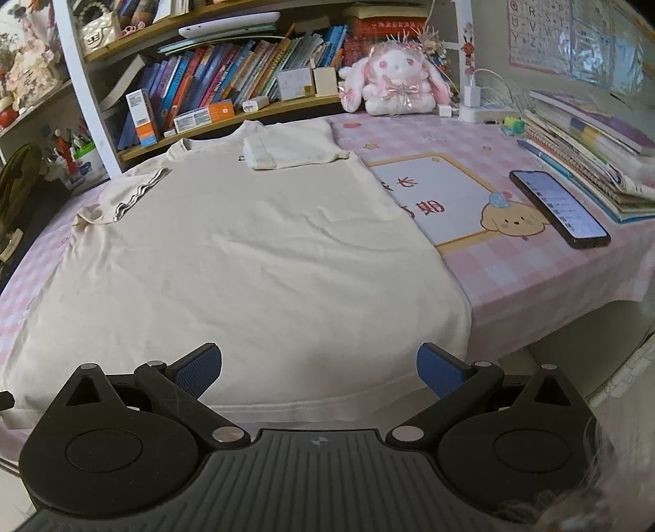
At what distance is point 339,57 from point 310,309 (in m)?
0.68

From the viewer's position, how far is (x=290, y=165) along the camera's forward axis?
1.416 ft

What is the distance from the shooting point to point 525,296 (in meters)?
0.22

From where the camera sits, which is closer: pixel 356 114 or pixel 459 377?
pixel 459 377

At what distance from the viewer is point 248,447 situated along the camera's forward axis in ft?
0.17

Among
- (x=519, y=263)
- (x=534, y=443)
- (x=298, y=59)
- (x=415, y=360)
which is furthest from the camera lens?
(x=298, y=59)

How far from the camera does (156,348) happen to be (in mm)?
223

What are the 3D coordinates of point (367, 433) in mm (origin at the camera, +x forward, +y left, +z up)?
(57, -10, -33)

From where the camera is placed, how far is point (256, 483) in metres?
0.04

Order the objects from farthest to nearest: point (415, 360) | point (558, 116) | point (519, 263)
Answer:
point (558, 116) → point (519, 263) → point (415, 360)

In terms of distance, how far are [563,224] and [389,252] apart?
0.21 metres

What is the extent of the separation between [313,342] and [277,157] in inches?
13.65

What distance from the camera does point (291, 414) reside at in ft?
0.62

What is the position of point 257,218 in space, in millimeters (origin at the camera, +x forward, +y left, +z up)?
(339, 67, 61)

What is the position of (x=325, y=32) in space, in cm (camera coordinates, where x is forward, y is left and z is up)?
(60.5, -2.2, 61.2)

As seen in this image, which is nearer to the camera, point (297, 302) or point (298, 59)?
point (297, 302)

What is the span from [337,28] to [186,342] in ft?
2.51

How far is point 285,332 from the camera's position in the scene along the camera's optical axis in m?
0.22

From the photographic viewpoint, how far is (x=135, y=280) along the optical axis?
0.29 metres

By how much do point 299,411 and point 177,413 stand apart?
14.1cm

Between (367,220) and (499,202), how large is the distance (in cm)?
16.8

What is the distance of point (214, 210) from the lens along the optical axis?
37.0 centimetres

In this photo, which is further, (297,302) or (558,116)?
(558,116)
